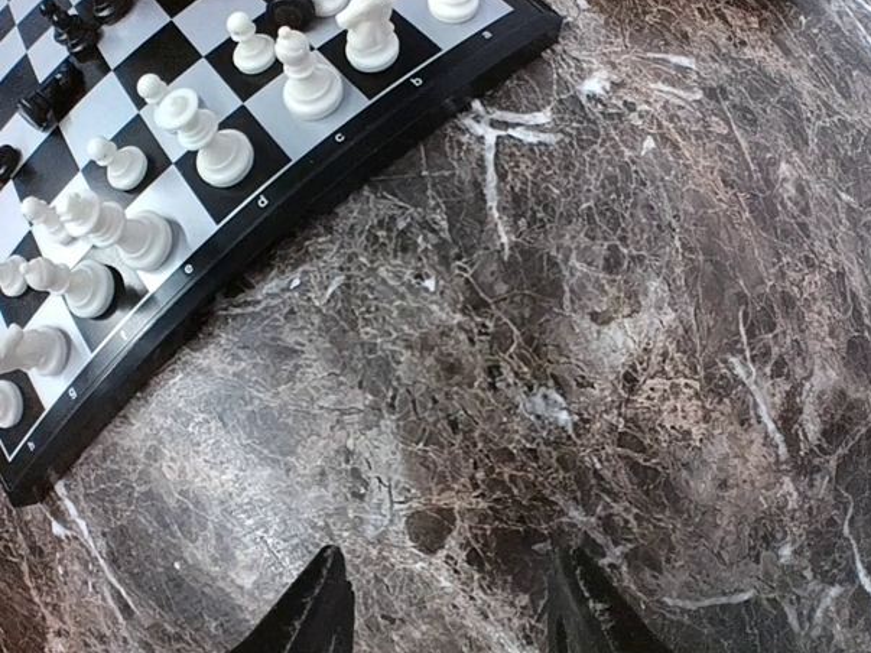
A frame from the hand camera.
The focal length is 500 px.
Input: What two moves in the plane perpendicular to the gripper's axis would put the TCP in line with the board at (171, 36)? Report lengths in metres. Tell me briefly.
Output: It's 0.110 m left and 0.122 m up.
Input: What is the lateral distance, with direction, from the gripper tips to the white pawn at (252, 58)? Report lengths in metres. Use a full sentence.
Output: The sideways correction needed to align the end effector with the white pawn at (252, 58) is 0.068 m left.
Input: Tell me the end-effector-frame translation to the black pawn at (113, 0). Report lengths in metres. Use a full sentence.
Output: Move the gripper 0.142 m left, 0.146 m up and 0.126 m forward.
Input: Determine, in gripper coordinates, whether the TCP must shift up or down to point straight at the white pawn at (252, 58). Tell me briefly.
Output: Move up.
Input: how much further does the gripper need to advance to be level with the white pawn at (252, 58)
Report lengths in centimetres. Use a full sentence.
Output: Along the tool axis, the white pawn at (252, 58) sits beyond the tool tip by 10.7 cm.
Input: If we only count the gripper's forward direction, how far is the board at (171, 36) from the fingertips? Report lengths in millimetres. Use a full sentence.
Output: The approach-axis offset between the TCP and the board at (171, 36) is 123 mm.
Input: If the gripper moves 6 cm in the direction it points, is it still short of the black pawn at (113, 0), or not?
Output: Yes.
